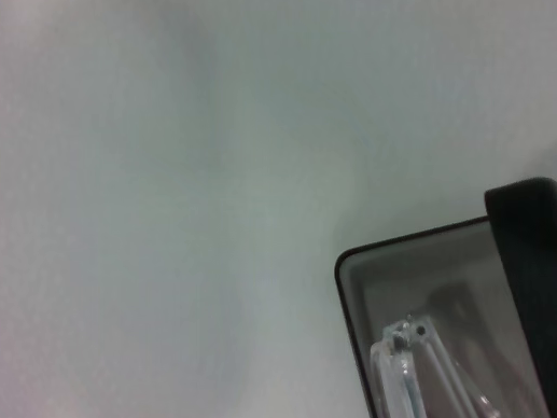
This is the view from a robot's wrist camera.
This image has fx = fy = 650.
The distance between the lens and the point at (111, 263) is 0.25 m.
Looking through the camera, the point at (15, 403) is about 0.25 m away.
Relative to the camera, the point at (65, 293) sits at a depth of 0.25 m.
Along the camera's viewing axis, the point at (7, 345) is 0.25 m out.
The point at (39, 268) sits 0.25 m from the camera.
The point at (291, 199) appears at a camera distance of 0.24 m.
